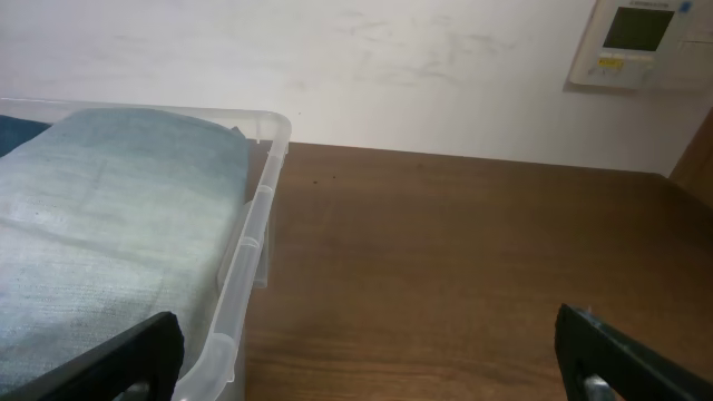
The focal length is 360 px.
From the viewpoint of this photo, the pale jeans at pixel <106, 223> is 20.1 centimetres away.
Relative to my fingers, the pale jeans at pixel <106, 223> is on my left.
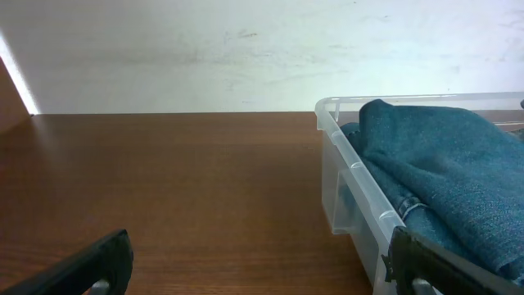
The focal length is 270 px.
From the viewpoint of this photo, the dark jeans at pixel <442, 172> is 19.2 centimetres away.
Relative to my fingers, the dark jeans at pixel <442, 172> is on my right.
